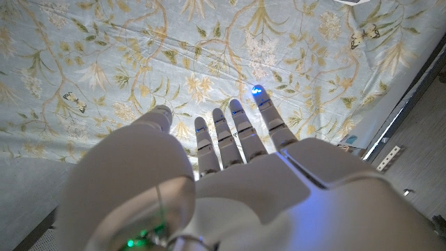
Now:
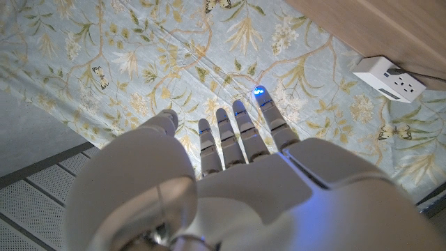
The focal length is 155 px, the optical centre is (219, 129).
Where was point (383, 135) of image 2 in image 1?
[355, 43]
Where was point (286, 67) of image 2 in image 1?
[248, 15]
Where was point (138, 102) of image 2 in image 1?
[122, 110]
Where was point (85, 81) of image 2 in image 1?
[62, 113]
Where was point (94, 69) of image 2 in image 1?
[65, 96]
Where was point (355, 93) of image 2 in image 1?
[319, 12]
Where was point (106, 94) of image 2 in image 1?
[89, 116]
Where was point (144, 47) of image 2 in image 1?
[104, 52]
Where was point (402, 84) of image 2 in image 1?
out of view
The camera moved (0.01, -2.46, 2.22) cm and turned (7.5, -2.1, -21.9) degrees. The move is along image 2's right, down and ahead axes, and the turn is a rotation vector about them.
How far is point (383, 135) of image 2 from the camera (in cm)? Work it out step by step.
In image 1: (355, 43)
Lens distortion: small, but non-square pixels can throw off triangulation
Depth ≈ 50.9 cm
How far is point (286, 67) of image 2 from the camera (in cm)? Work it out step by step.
In image 1: (248, 15)
Lens distortion: small, but non-square pixels can throw off triangulation
Depth ≈ 50.5 cm
